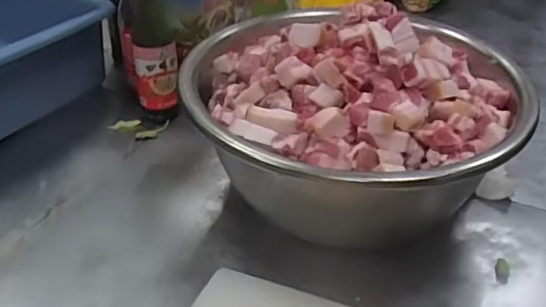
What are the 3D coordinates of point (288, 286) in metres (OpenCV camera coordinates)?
(0.017, 0.141, 0.622)

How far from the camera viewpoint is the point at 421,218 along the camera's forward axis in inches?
25.54

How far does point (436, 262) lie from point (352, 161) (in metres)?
0.176

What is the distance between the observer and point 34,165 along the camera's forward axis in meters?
0.830

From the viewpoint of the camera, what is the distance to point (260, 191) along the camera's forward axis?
64.4 cm

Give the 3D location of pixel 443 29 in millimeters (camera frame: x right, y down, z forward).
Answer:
(244, -177, 822)

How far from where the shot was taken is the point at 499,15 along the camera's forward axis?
1326mm

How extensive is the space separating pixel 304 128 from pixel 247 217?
0.182m

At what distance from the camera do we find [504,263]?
0.676 metres

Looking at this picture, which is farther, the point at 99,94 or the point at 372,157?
the point at 99,94

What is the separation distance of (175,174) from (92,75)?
0.897 feet

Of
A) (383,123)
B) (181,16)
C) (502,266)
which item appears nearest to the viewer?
(383,123)

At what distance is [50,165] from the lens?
32.56 inches

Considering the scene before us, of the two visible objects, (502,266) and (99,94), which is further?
(99,94)

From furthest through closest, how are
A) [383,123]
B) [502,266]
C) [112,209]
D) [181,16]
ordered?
[181,16] > [112,209] > [502,266] > [383,123]

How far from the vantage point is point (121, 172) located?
823 mm

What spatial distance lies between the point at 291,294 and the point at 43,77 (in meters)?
0.534

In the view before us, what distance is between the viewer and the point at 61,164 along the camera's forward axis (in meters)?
0.829

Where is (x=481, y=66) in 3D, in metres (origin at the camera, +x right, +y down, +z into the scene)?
(0.294, -0.123, 0.809)

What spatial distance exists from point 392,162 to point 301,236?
6.17 inches

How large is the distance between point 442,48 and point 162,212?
41.1 cm

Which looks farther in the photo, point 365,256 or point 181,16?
point 181,16

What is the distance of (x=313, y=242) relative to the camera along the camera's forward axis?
68.9 cm
